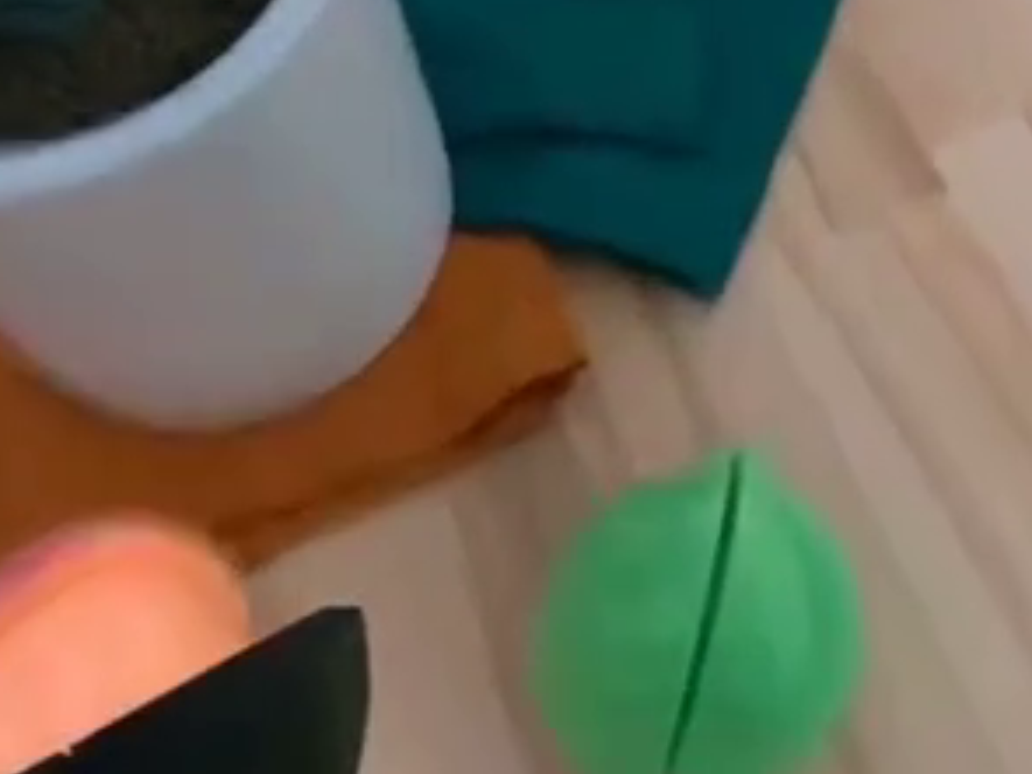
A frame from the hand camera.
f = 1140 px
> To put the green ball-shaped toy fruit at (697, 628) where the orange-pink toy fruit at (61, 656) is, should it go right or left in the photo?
Left
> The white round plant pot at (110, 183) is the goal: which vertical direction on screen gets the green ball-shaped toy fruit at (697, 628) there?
Up
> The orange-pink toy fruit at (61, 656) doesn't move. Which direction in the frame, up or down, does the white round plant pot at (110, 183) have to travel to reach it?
Down
